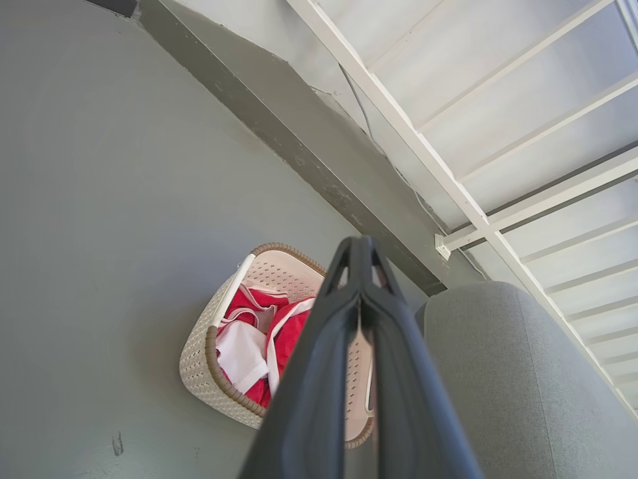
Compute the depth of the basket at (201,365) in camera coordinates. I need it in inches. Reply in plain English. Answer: The basket at (201,365) appears at a camera distance of 15.2 inches.
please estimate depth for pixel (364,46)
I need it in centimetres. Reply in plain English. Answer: Along the camera's viewing axis, pixel (364,46) is 79.9 centimetres out.
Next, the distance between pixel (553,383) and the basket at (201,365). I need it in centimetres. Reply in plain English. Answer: From pixel (553,383) to the basket at (201,365) it is 55.8 centimetres.
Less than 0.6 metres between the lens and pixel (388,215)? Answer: No.
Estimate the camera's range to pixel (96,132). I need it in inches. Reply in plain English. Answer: Pixel (96,132) has a depth from the camera of 20.8 inches.
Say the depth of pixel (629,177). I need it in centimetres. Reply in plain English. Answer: Measured from the camera, pixel (629,177) is 76.8 centimetres away.
